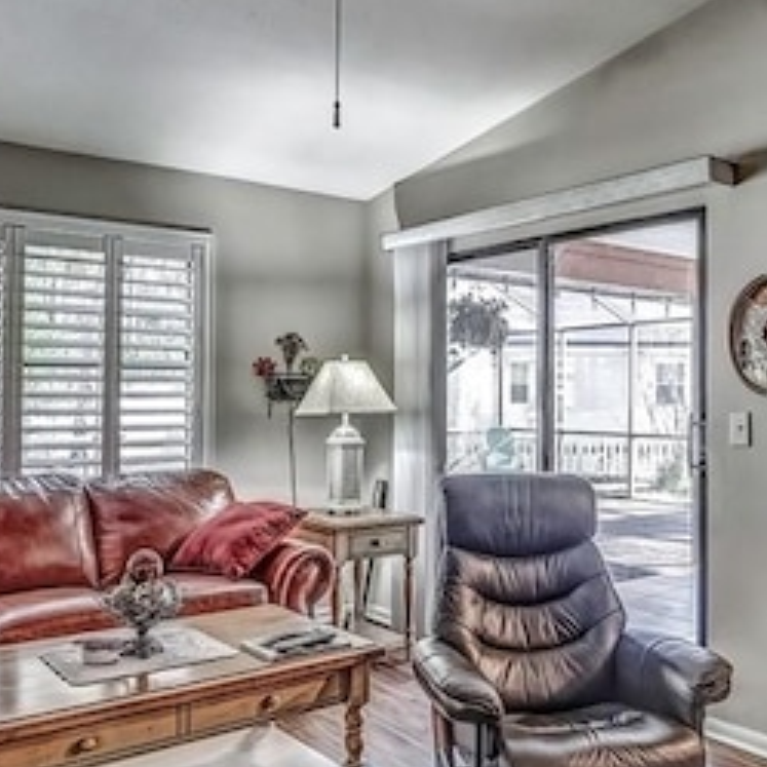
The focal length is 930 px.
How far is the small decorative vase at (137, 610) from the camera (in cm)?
289.8
